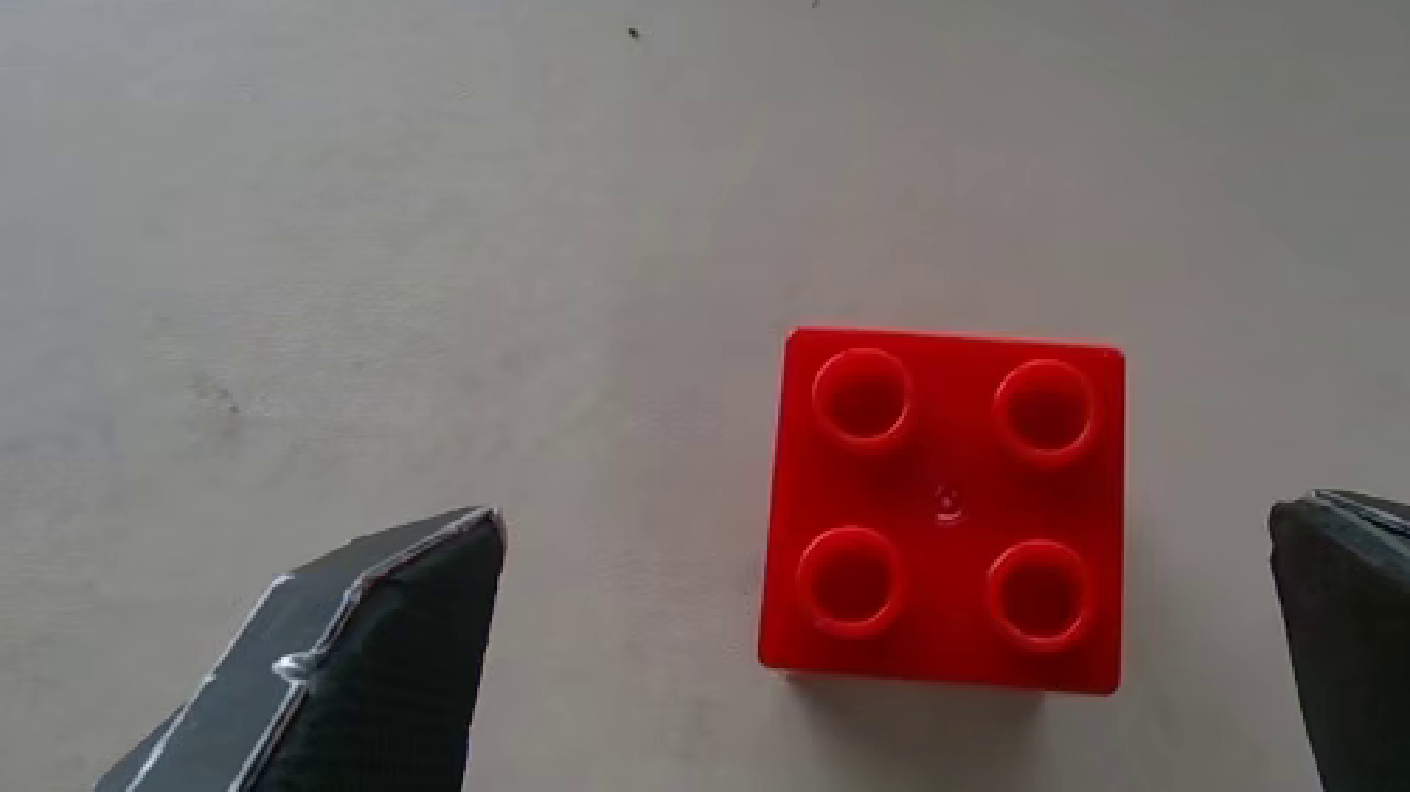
will need to grip the red cube, how wide is it
In millimeters, please. Answer: about 32 mm
Need depth of the red cube from the camera. In millimeters, please. Answer: about 101 mm
